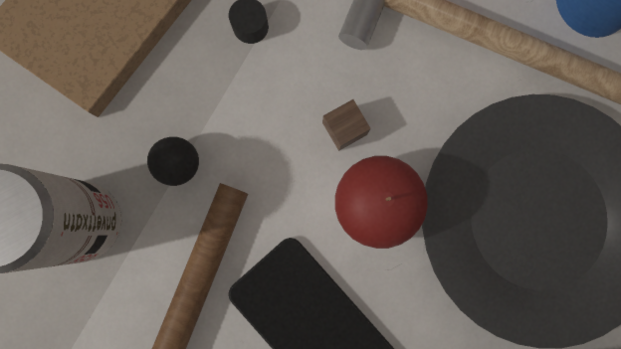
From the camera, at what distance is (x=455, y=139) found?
1.410 feet

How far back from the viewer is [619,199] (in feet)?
1.418

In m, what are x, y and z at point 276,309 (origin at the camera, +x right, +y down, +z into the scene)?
(-0.027, 0.111, 0.422)

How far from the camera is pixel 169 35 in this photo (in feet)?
1.497

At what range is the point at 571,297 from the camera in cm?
42.3

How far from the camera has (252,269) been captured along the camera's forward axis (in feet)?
1.397

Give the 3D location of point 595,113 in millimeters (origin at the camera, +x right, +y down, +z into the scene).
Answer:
(251, -53, 432)

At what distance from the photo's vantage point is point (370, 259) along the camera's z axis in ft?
1.426

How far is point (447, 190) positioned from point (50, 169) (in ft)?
1.090

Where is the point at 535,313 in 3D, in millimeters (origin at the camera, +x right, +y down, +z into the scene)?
(191, 118, 419)

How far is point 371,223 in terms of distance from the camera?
37.5cm

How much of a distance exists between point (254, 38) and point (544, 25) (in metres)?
0.266

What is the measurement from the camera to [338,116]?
1.375 feet

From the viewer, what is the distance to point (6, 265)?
0.315m
